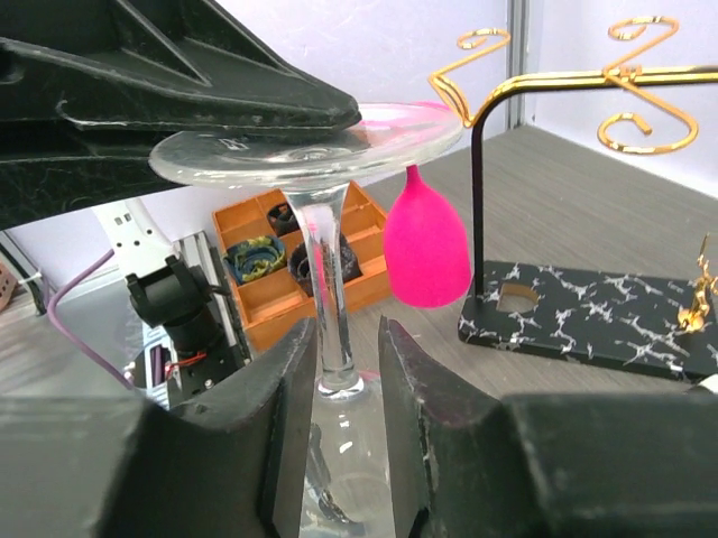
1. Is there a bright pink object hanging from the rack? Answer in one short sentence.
Yes, a bright pink object is hanging from the rack.
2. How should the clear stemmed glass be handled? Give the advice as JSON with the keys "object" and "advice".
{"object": "clear stemmed glass", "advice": "Grip it gently and move it slowly, keeping it from knocking against anything, because it could break."}
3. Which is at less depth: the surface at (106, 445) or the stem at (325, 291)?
the surface at (106, 445)
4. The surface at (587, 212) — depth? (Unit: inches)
26.6 in
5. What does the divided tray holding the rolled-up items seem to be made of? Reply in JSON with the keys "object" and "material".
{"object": "divided tray", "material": "wood"}
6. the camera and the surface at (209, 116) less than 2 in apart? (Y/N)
N
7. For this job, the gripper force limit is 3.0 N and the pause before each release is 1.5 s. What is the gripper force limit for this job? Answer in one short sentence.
The gripper force limit is 3.0 N.
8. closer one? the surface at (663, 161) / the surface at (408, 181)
the surface at (408, 181)
